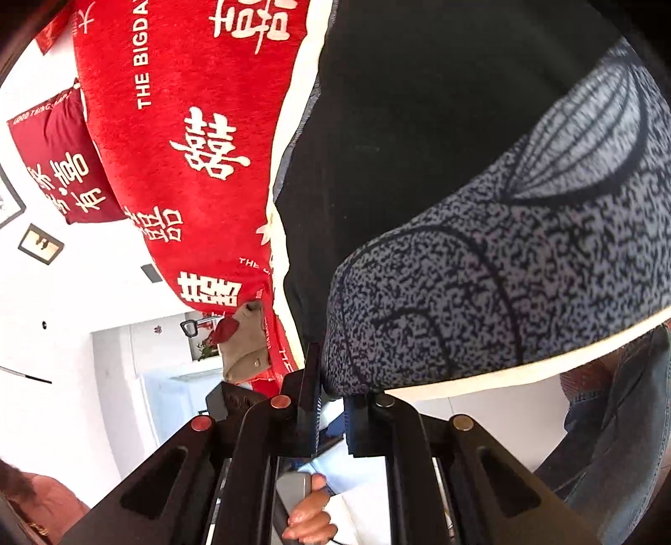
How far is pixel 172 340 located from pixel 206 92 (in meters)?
3.21

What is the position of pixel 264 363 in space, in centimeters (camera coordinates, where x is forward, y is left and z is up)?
(134.3, 35.9, -43.4)

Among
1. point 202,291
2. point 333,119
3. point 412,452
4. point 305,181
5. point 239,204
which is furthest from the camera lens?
point 202,291

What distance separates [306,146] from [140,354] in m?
3.59

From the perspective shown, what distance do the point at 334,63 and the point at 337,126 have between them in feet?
0.27

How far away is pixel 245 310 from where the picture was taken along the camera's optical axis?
135.9 centimetres

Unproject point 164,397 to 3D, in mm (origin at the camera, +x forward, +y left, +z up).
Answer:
(2744, 2243, -1531)

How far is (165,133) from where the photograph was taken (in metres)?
0.44

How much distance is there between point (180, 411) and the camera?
2.79m

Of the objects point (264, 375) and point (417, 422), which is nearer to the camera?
point (417, 422)

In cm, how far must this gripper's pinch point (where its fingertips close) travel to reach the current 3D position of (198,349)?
322.5

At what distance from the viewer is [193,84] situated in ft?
1.10

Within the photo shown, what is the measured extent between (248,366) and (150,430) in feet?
8.11

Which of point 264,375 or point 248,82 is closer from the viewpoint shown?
point 248,82

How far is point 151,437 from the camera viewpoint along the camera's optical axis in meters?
2.26

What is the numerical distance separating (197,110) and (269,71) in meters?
0.17

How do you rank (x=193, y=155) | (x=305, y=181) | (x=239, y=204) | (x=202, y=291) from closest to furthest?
1. (x=305, y=181)
2. (x=193, y=155)
3. (x=239, y=204)
4. (x=202, y=291)

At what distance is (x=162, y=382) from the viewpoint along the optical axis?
109.19 inches

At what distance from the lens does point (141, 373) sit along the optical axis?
8.445 ft

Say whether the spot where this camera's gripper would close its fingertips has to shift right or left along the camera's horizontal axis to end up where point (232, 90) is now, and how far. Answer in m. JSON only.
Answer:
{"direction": "left", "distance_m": 0.185}

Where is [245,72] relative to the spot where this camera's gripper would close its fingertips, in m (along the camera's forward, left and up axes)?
(0.200, 0.152, 0.418)

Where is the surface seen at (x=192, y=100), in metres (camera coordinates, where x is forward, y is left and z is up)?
(0.369, 0.277, 0.371)

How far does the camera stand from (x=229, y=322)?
4.823 feet

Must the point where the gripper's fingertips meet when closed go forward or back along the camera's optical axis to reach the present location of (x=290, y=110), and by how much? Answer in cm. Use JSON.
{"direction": "forward", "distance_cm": 26.4}

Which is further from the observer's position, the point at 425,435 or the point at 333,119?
the point at 333,119

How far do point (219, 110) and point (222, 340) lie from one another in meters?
1.34

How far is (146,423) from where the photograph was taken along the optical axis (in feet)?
7.63
